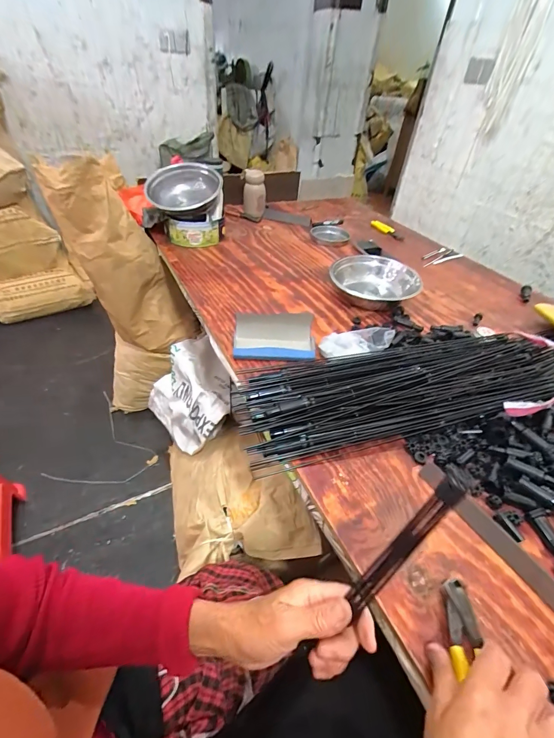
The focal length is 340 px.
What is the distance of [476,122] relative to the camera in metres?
1.679

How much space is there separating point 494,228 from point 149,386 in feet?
6.363

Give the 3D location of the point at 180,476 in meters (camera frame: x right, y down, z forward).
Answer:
(-0.315, 0.351, 1.090)

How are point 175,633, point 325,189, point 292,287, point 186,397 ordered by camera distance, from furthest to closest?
point 325,189 → point 186,397 → point 292,287 → point 175,633

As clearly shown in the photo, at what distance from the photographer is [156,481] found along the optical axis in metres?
1.275

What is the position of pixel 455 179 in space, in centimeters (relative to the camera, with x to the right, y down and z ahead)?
(101.3, -107.8, 190.4)

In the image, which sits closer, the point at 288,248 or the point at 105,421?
the point at 288,248

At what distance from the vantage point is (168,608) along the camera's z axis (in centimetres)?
33.7

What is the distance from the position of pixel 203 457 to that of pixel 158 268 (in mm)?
652

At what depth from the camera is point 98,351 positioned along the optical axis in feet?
6.409

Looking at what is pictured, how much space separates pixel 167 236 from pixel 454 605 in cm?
113.0

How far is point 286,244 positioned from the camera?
1.131 metres

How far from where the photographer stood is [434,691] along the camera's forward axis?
0.310 metres

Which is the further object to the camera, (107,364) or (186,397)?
(107,364)

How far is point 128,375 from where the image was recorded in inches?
56.56

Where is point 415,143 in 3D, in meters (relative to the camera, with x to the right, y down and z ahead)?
(0.844, -1.378, 2.045)

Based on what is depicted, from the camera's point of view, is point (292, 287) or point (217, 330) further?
point (292, 287)

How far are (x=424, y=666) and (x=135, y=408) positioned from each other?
4.691 feet

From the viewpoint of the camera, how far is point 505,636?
0.359 metres

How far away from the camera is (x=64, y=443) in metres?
1.457

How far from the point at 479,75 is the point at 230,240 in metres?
1.613

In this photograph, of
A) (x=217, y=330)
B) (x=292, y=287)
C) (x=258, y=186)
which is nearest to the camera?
(x=217, y=330)

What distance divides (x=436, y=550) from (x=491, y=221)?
1974mm
